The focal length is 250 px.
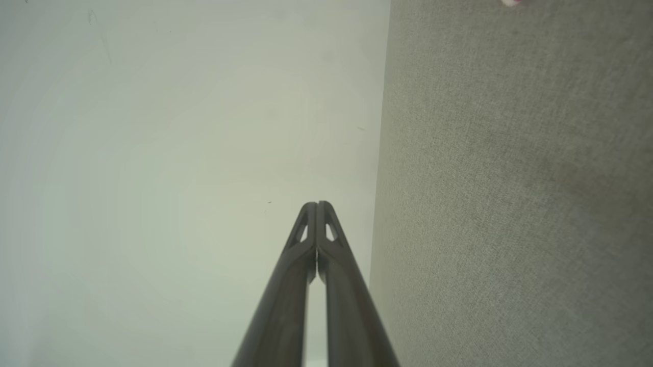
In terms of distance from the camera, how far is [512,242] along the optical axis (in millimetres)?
145

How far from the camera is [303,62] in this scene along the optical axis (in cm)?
52.2

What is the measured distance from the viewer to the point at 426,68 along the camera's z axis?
231 millimetres

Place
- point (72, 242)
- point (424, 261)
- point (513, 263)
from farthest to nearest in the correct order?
point (72, 242)
point (424, 261)
point (513, 263)

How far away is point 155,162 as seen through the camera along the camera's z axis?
0.562 meters

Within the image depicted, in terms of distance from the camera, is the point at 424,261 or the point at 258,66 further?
the point at 258,66

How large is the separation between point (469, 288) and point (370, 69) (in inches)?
19.70

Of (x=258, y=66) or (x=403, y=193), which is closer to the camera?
(x=403, y=193)

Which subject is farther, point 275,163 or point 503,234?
point 275,163

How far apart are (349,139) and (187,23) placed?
395 mm

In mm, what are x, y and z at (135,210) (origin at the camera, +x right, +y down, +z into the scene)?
(-460, 19, 600)

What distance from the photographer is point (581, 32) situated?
9.7 cm

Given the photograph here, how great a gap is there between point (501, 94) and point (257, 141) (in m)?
0.504

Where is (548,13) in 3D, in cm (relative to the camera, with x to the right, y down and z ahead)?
(10.7, -9.1, 11.1)

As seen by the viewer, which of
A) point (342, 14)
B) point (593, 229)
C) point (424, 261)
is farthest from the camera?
point (342, 14)

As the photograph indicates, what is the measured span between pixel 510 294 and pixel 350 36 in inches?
21.38

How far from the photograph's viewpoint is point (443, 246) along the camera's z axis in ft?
0.724

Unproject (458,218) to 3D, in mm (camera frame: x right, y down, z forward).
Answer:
(106, 13, 195)

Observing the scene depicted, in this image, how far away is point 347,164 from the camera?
2.002 feet

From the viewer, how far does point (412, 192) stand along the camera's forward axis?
0.279 m

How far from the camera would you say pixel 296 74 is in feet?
1.736

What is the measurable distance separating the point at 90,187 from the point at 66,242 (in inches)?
7.04

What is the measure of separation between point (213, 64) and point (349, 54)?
0.282 meters
